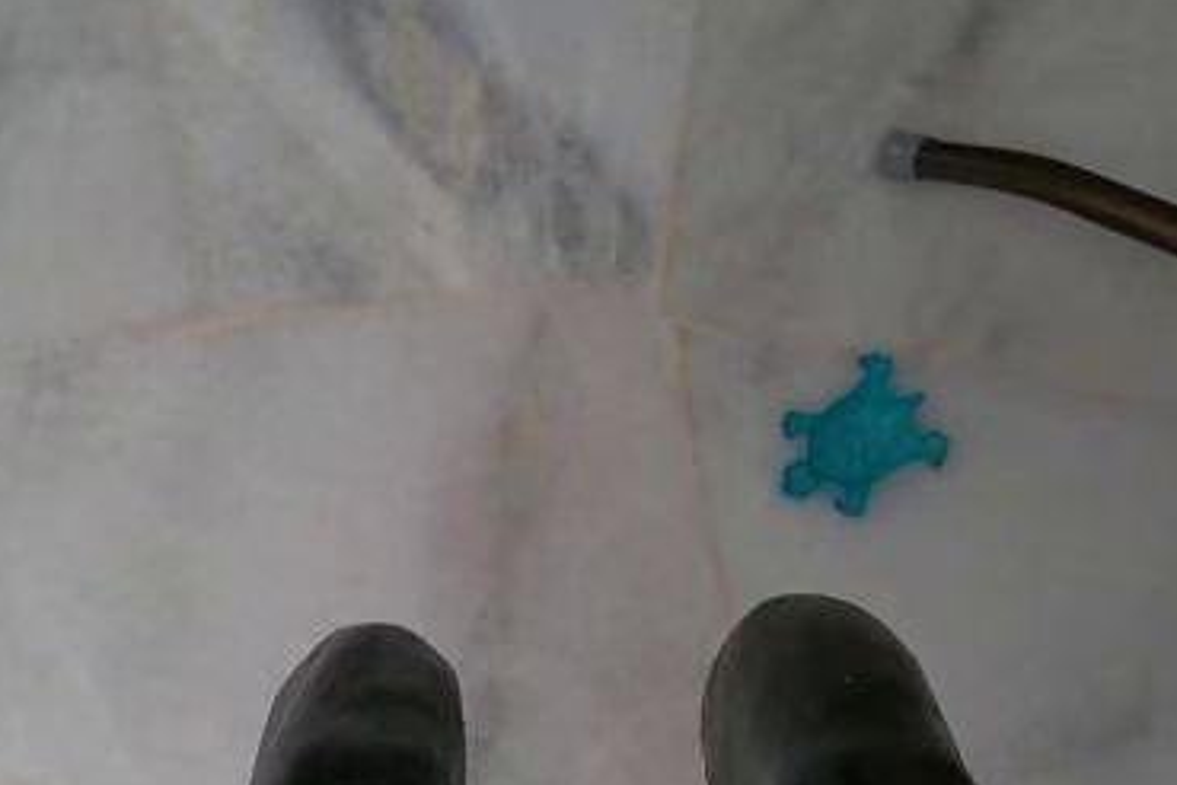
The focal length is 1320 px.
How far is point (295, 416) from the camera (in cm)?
69.0
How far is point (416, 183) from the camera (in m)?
0.712
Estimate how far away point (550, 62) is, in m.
0.728
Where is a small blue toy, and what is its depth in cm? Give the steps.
Position in the image: (859, 435)
Opposite edges: (788, 497), (923, 395)
Size in the image = √((923 − 788)² + (497 − 395)²) = 169 px
Real size ≈ 9.2 cm
Distance from the camera = focal length × real size ÷ size in the image = 1320 × 9.2 ÷ 169 = 71.9 cm
